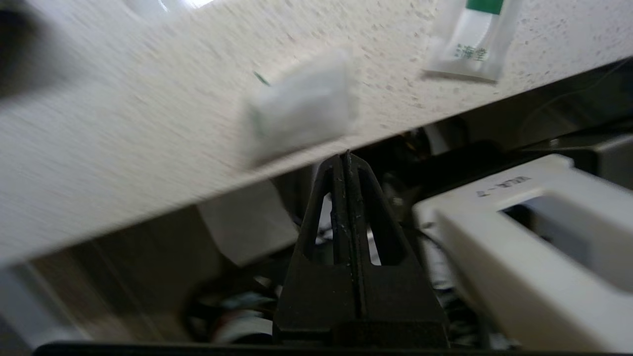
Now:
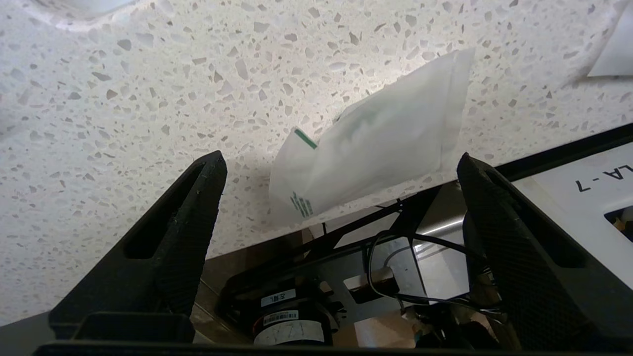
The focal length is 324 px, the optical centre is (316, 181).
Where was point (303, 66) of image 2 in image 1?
[262, 51]
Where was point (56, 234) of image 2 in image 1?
[82, 161]
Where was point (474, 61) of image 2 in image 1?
[359, 57]
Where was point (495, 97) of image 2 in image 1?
[377, 82]
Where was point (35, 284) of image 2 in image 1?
[49, 210]
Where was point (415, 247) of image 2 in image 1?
hidden
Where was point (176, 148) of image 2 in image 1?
[181, 97]
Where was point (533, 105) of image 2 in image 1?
[401, 90]
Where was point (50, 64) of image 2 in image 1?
[123, 35]
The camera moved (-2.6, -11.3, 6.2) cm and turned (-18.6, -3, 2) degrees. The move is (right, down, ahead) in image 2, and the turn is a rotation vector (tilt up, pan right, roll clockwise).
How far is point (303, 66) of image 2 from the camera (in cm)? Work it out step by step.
Same point in image 1: (262, 51)
Lens distortion: small
With the camera's turn undone = (262, 51) rotated by (18.6, 3, -2) degrees = (262, -91)
Shift in y = -91 − 66 = -157 px
Pixels from centre = -91 − 181 = -272 px
Depth = (focal length × move down − pixels from centre × move ahead) / shift = (324 × (-11.3) − (-272) × 6.2) / (-157) = (-3661.2 − (-1686.4)) / (-157) = -1974.8 / (-157) = 12.6 cm
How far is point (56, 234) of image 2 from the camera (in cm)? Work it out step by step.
Same point in image 1: (82, 161)
Lens distortion: small
With the camera's turn undone = (82, 161) rotated by (18.6, 3, -2) degrees = (89, 61)
Shift in y = 61 − 234 = -173 px
Pixels from centre = 61 − 181 = -120 px
Depth = (focal length × move down − pixels from centre × move ahead) / shift = (324 × (-11.3) − (-120) × 6.2) / (-173) = (-3661.2 − (-744)) / (-173) = -2917.2 / (-173) = 16.9 cm
